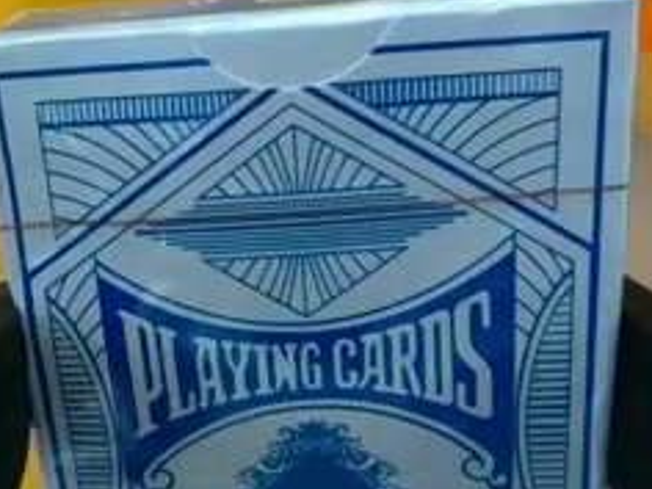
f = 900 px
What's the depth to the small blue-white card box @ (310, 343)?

93 mm.

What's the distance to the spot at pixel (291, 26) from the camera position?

81 mm.

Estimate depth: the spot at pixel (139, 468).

97 mm.

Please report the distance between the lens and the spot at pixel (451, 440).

98 mm.

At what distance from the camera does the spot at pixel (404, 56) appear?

82 mm.

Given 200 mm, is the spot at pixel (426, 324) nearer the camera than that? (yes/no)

Yes.

